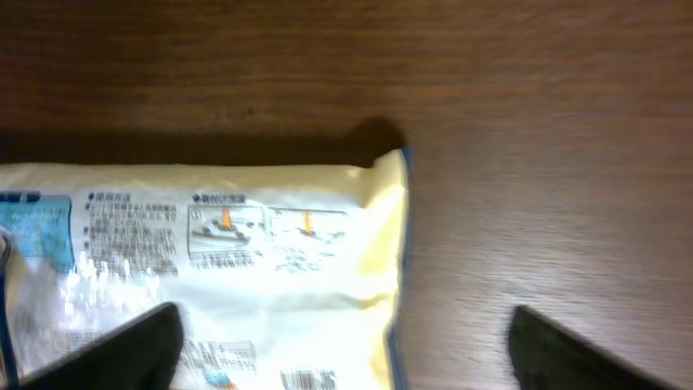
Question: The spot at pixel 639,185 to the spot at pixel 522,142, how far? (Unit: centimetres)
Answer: 5.3

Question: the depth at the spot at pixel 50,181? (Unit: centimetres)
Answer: 13.4

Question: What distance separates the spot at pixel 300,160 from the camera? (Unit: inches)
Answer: 6.2

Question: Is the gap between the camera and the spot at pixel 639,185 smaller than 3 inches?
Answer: No

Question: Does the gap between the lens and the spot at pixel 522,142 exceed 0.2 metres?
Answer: No

